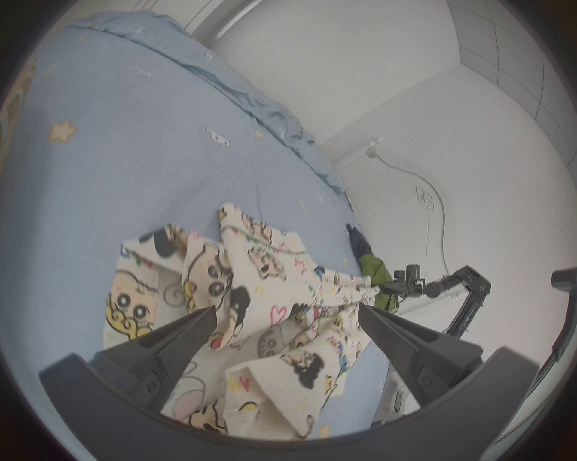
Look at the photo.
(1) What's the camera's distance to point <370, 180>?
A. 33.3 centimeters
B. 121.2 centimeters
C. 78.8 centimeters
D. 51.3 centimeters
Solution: B
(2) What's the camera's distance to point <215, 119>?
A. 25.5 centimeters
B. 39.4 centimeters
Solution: A
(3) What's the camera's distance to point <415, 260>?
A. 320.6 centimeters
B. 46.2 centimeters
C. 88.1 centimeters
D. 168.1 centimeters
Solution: C
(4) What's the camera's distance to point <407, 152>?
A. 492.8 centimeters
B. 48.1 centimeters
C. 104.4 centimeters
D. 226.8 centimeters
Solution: C
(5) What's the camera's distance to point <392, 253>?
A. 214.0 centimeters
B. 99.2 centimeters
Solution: B
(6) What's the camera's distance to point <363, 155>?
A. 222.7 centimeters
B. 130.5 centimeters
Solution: B
